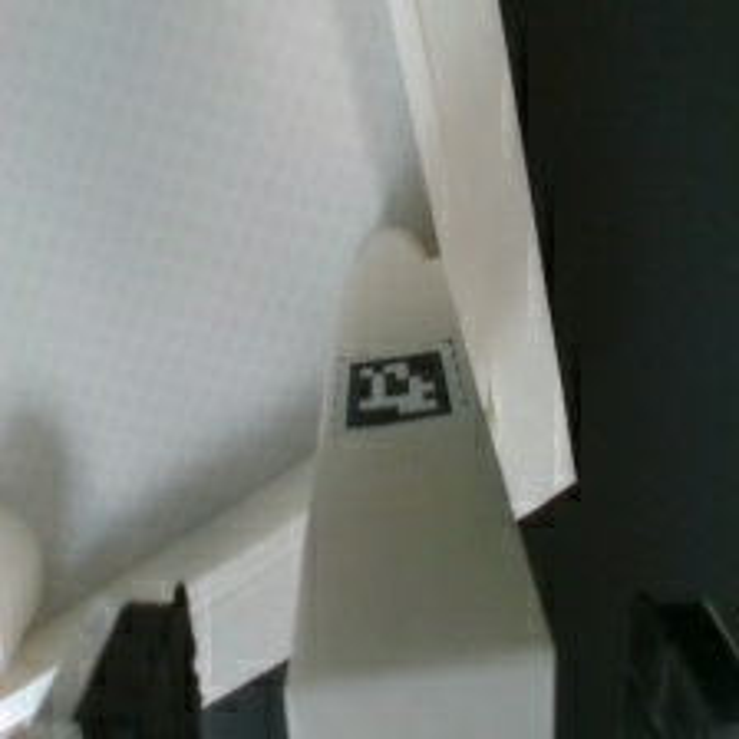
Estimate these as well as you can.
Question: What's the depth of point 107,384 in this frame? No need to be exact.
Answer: Roughly 190mm.

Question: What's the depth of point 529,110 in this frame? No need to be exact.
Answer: Roughly 176mm.

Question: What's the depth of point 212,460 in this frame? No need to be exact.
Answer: Roughly 196mm.

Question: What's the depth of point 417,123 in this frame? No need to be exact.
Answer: Roughly 151mm.

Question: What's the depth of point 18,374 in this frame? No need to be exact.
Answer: Roughly 188mm.

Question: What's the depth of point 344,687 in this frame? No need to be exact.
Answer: Roughly 62mm.

